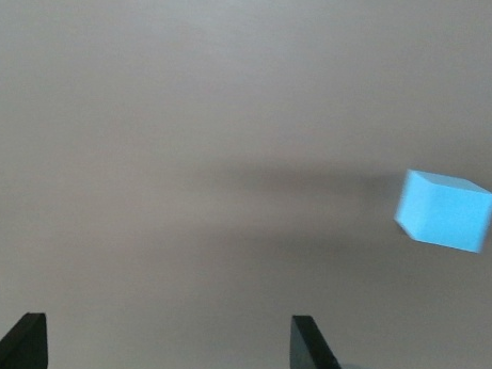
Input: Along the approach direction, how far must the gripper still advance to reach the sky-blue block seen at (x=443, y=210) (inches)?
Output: It's 8.9 inches.
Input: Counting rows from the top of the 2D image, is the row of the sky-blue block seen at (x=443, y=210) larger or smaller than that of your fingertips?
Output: The row number is smaller for the sky-blue block seen at (x=443, y=210).
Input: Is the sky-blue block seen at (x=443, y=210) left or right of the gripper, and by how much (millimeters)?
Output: From here, 244 millimeters to the right.
